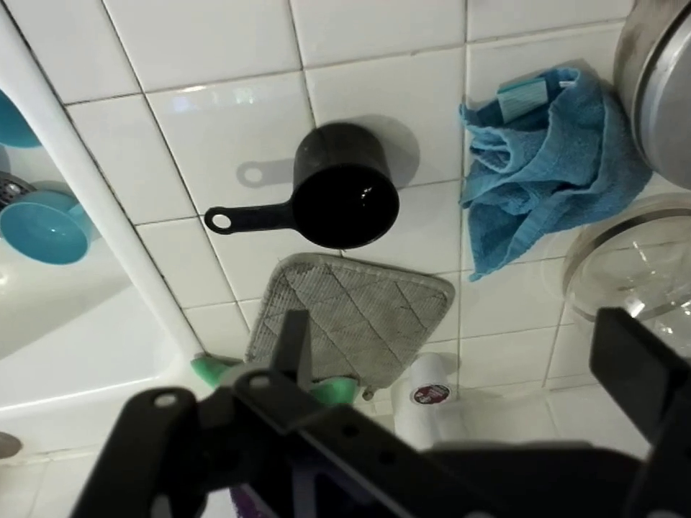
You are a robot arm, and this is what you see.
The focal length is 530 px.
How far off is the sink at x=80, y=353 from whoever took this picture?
674mm.

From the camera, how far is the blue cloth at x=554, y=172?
351mm.

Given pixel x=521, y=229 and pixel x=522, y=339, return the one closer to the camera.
Pixel x=521, y=229.

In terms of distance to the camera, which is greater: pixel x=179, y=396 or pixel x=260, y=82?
Pixel x=260, y=82.

